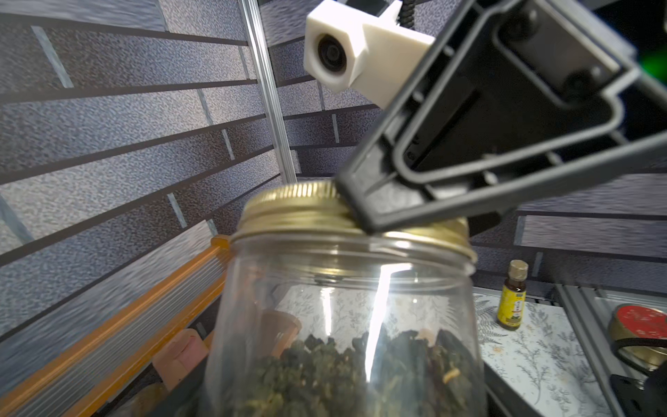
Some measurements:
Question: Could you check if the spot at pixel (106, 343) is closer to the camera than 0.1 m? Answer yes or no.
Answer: No

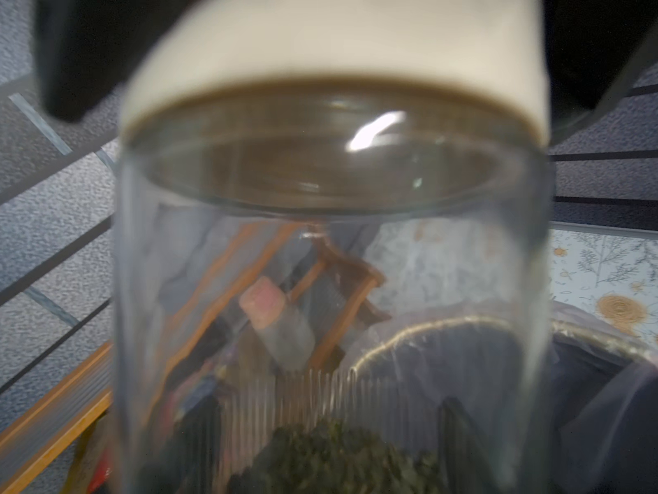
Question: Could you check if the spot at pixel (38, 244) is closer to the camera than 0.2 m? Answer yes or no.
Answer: No

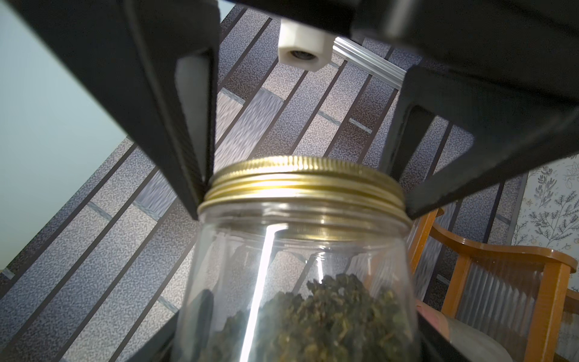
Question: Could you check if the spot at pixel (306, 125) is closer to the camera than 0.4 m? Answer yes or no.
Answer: No

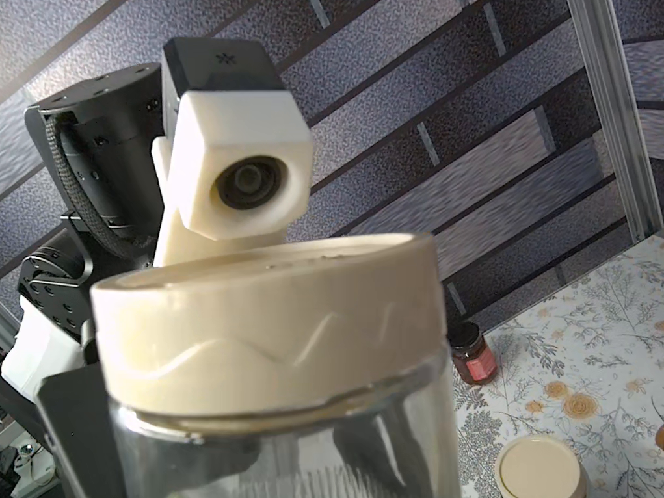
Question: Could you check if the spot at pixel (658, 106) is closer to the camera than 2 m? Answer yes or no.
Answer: Yes

